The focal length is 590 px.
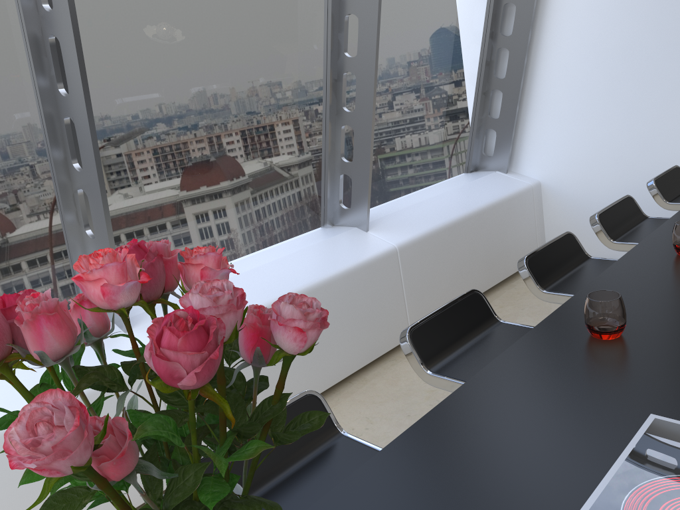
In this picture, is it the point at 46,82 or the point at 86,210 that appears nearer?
the point at 46,82

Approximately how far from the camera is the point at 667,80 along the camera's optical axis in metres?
3.62

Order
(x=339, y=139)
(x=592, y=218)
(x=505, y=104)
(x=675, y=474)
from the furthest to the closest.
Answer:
1. (x=505, y=104)
2. (x=339, y=139)
3. (x=592, y=218)
4. (x=675, y=474)

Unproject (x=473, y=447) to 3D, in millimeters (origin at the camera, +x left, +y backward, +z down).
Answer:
(-257, -1131, 369)

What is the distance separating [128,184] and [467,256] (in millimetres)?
2188

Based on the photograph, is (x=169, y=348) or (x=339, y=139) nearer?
(x=169, y=348)

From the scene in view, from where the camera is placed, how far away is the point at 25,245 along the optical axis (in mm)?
2434

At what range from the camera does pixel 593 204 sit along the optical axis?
4.20m

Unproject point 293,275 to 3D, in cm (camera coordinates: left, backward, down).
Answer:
(24, -305, 10)

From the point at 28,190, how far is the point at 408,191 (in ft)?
8.41

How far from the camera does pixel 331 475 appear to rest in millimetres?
1306

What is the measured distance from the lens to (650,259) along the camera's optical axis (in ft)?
6.26

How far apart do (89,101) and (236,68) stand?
36.1 inches

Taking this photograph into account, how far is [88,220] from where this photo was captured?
8.41 ft

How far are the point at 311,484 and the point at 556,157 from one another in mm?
3627

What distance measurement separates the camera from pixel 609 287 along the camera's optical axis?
1749 millimetres

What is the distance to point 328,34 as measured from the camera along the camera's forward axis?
3.18m

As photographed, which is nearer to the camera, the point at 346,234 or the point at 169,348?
the point at 169,348

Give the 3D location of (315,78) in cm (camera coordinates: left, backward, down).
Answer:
(13, -323, -97)

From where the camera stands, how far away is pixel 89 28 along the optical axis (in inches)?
91.1

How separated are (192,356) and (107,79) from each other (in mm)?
2305

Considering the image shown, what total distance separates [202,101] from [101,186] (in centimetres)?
75

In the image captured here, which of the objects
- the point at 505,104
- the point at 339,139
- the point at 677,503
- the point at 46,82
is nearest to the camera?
the point at 677,503
